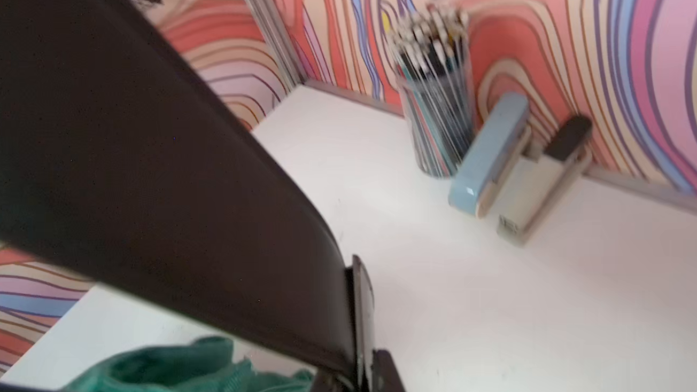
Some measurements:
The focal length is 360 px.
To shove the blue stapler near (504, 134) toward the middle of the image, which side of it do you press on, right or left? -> right
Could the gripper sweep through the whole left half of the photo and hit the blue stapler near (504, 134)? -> no
